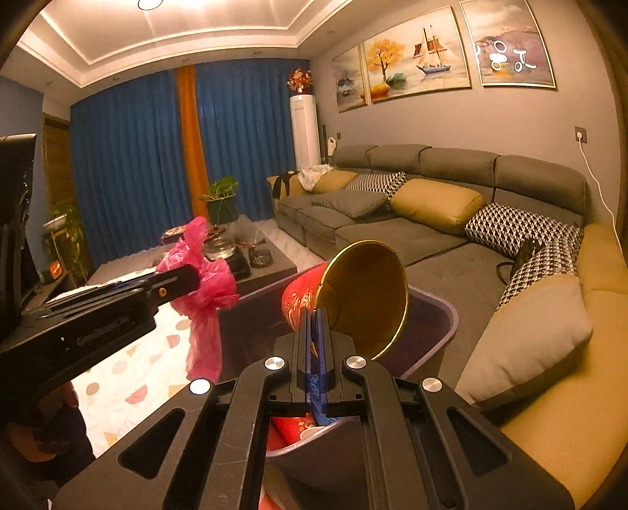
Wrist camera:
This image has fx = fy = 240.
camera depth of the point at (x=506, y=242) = 892 millimetres
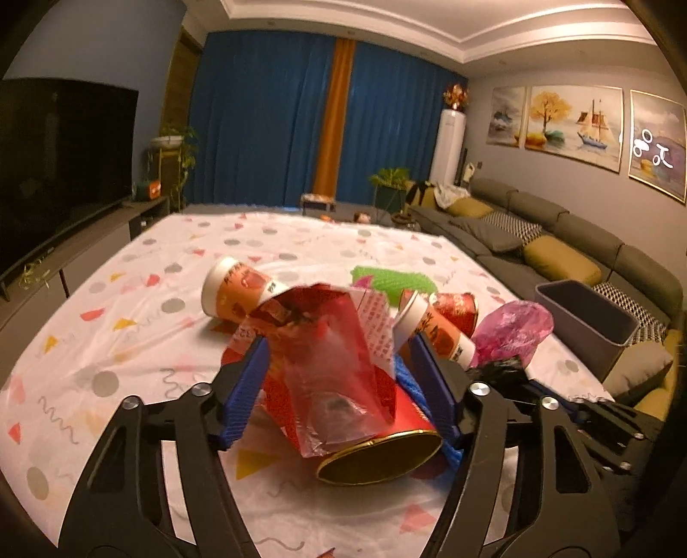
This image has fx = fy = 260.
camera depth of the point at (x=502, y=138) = 2325 millimetres
